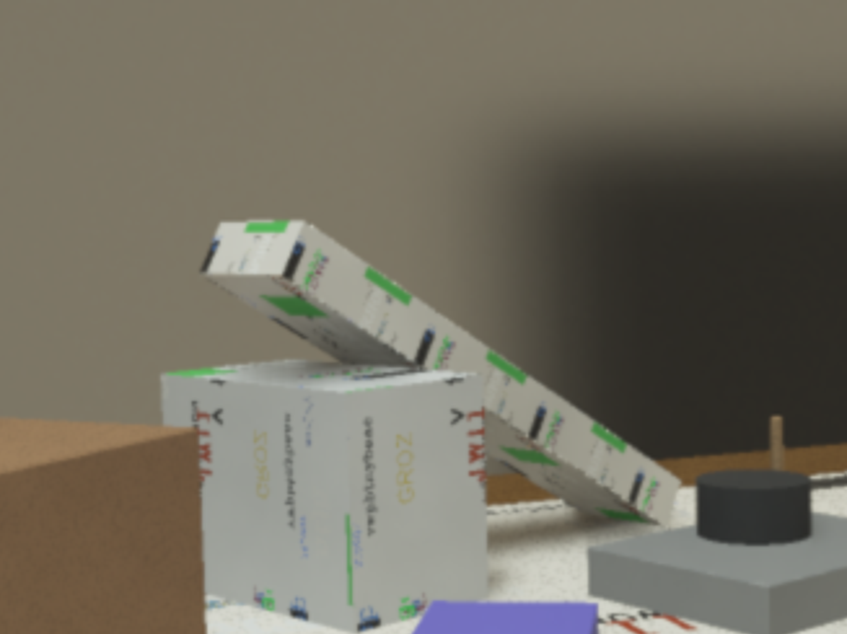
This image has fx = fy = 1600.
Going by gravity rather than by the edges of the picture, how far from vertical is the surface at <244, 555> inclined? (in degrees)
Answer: 0
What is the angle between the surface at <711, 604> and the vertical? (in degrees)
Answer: 0
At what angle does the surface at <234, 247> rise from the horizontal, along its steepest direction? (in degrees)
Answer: 60
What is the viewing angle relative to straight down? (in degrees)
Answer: 86
